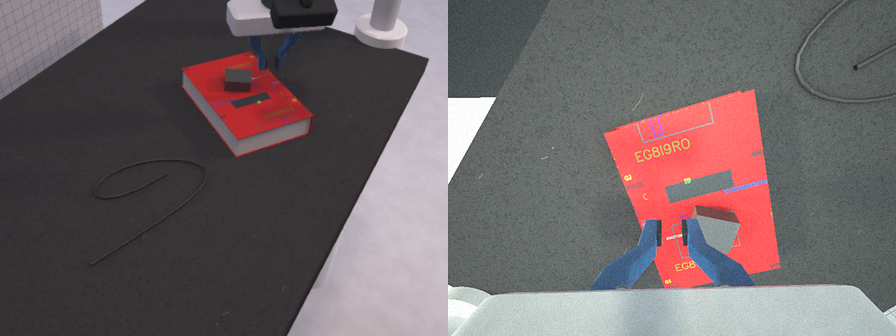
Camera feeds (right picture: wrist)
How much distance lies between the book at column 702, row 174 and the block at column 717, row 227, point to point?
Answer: 4.6 centimetres
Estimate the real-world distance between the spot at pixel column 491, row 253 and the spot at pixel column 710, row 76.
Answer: 31.1 centimetres
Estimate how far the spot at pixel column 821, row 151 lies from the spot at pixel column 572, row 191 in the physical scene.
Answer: 25.4 centimetres
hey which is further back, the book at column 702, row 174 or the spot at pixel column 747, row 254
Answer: the spot at pixel column 747, row 254
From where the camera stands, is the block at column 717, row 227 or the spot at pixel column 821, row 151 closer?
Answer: the block at column 717, row 227
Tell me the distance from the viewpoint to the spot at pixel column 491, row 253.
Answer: 24.0 centimetres
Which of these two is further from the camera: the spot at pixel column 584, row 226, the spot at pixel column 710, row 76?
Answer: the spot at pixel column 584, row 226
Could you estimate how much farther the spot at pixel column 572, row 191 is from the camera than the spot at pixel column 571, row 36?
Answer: 4.5 centimetres
